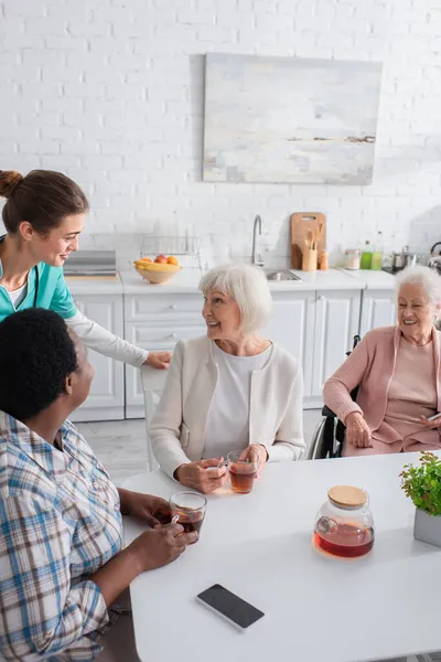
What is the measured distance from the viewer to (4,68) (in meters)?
3.94

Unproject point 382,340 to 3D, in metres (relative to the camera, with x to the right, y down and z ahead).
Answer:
(0.61, 0.04, 2.62)

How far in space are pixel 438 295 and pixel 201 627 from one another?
66.2 inches

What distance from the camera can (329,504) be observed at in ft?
5.12

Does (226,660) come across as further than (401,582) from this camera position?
No

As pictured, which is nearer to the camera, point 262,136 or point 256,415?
point 256,415

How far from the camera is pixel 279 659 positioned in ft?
3.99

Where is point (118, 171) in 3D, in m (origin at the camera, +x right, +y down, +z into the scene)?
(-0.61, -0.96, 4.20)

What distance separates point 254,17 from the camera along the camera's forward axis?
413 centimetres

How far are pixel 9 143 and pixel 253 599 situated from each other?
3.38 metres

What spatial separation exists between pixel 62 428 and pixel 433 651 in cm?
86

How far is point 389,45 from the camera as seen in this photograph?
4.36 metres

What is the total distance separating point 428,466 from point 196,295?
101 inches

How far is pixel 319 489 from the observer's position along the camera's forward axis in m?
1.81

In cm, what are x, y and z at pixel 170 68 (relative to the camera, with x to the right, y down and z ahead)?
(-30, -155, 412)

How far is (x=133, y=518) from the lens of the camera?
167 cm

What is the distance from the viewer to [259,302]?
2.12 meters

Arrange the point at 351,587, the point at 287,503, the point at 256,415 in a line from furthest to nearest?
the point at 256,415, the point at 287,503, the point at 351,587

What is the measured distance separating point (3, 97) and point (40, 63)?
28cm

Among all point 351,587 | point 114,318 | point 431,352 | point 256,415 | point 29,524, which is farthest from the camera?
point 114,318

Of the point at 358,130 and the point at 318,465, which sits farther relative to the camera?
the point at 358,130

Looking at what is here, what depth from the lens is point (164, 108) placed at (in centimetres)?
417

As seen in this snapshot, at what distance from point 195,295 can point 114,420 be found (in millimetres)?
886
